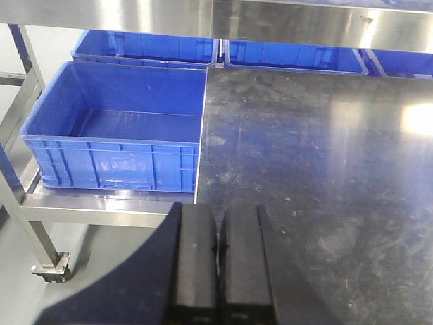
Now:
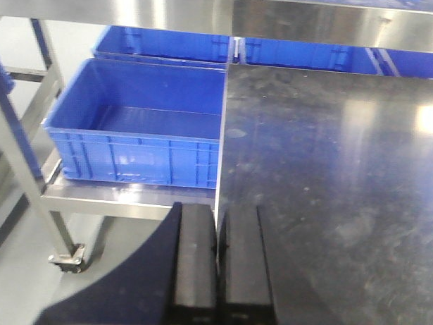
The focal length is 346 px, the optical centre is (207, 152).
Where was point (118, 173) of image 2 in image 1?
[100, 180]
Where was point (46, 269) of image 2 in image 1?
[29, 280]
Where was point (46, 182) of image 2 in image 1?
[25, 191]
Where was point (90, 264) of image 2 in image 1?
[75, 273]
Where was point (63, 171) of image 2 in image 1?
[43, 180]
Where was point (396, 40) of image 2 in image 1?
[380, 40]
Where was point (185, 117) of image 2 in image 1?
[170, 119]
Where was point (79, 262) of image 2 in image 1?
[63, 272]
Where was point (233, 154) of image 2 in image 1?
[211, 164]
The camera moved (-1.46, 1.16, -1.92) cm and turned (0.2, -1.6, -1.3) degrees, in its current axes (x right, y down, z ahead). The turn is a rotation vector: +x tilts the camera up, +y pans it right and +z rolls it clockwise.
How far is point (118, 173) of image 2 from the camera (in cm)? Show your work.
Same point in image 1: (100, 180)
Lens distortion: small
Without the rotation = (100, 180) rotated by (-0.2, 1.6, 1.3) degrees = (110, 179)
Parallax in x = 110 - 118 = -8 px, too small to triangulate
Depth by eye ≈ 86.4 cm
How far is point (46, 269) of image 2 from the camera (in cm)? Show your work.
Same point in image 1: (29, 280)
Lens distortion: small
Without the rotation = (29, 280) rotated by (-0.2, 1.6, 1.3) degrees = (38, 276)
Parallax in x = 38 - 46 = -8 px, too small to triangulate
Depth by eye ≈ 111.9 cm
